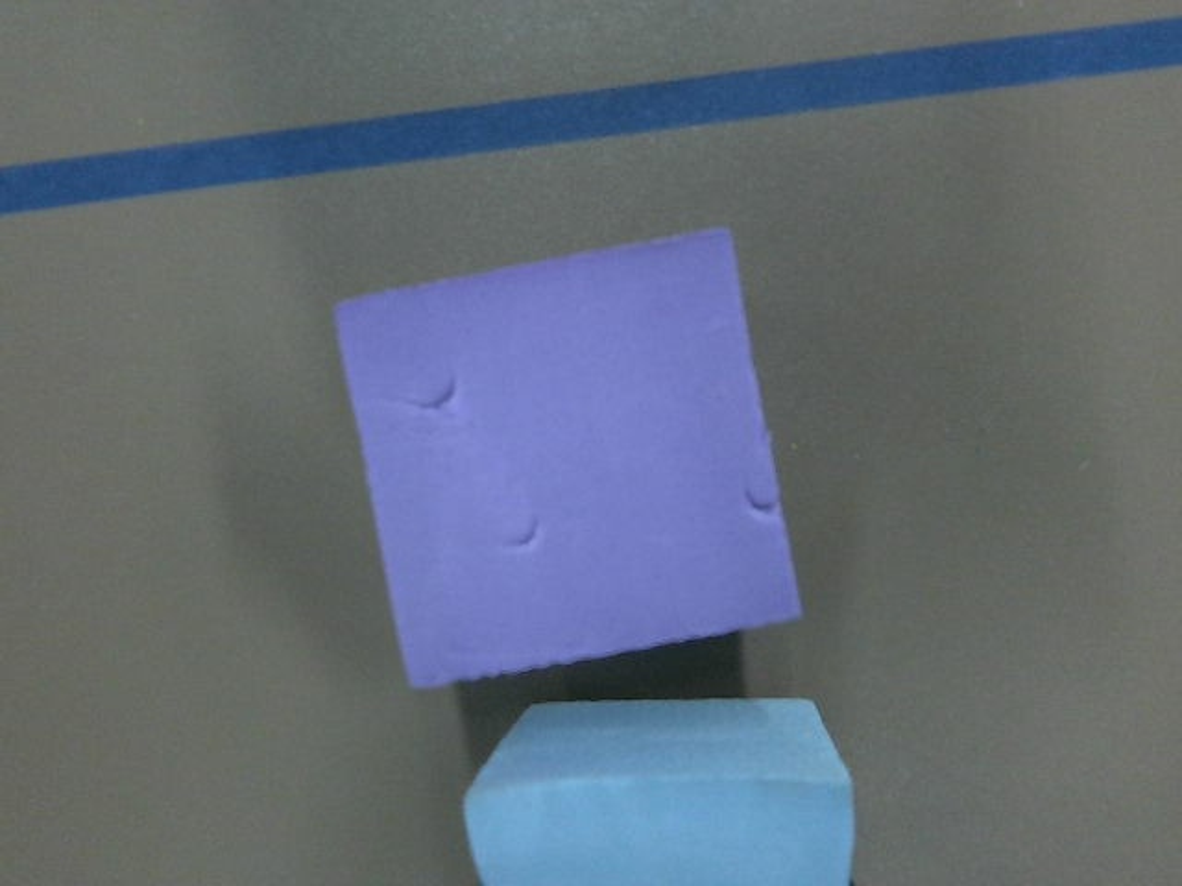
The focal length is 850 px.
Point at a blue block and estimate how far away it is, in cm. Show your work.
Location: (662, 794)
Opposite edges: (468, 791), (854, 791)
Size in the image = 854 - 468 = 386 px
Physical size: about 6.0 cm
Depth = focal length * physical size / size in the image = 850 * 6.0 / 386 = 13.2 cm
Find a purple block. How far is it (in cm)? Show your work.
Location: (564, 453)
Opposite edges: (371, 497), (765, 422)
Size in the image = sqrt((765 - 371)^2 + (497 - 422)^2) = 401 px
Physical size: about 6.1 cm
Depth = focal length * physical size / size in the image = 850 * 6.1 / 401 = 12.9 cm
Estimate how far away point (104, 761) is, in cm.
19.7
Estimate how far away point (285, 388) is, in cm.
19.0
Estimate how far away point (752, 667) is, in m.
0.193
